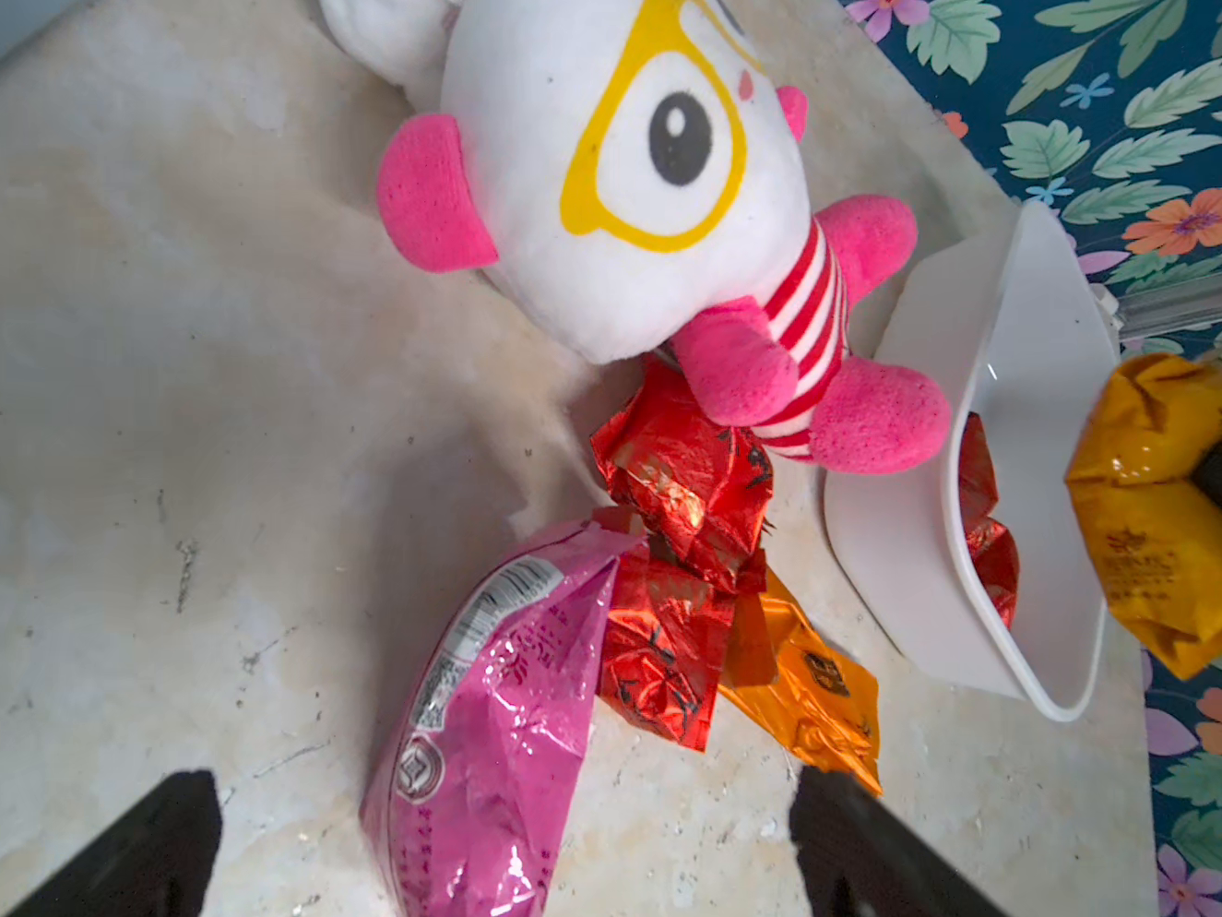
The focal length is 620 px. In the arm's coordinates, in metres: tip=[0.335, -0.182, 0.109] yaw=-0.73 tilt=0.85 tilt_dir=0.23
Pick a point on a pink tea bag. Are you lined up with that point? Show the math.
Pink tea bag: at (484, 662)
Going straight down, the gripper lands at: (333, 703)
Error right in the image ≈ 0.027 m
Error up in the image ≈ 0.012 m
Image right, in the arm's axes = (cos(yaw), sin(yaw)) = (cos(-0.73), sin(-0.73)) = (0.745, -0.667)
Image up, in the arm's axes = (-sin(yaw), cos(yaw)) = (0.667, 0.745)
Move = error right * image right + error up * image up = 0.027 * (0.745, -0.667) + 0.012 * (0.667, 0.745) = (0.028, -0.009) m
Target = tip + move = (0.335, -0.182) + (0.028, -0.009) = (0.363, -0.191) m
Length of the move = sqrt(0.028^2 + (-0.009)^2) = 0.029 m
Lined up (within 0.02 m)? 0.029 >= 0.02, so no
